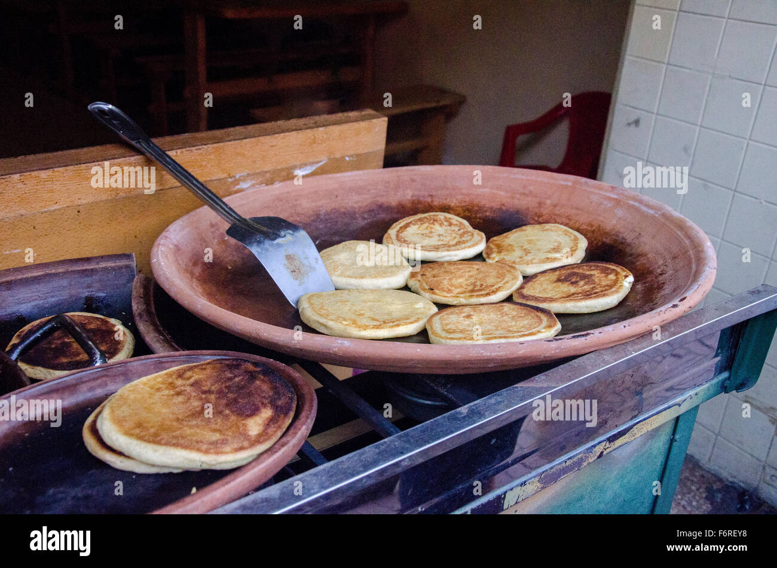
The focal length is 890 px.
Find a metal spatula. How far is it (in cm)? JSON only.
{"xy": [251, 230], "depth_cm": 91.2}
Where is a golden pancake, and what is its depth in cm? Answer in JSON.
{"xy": [199, 414], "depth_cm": 70.8}
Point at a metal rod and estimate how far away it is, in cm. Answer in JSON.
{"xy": [350, 399], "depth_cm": 79.9}
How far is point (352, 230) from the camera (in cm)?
107.3
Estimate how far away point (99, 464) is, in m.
0.688
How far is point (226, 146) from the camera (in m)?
1.086
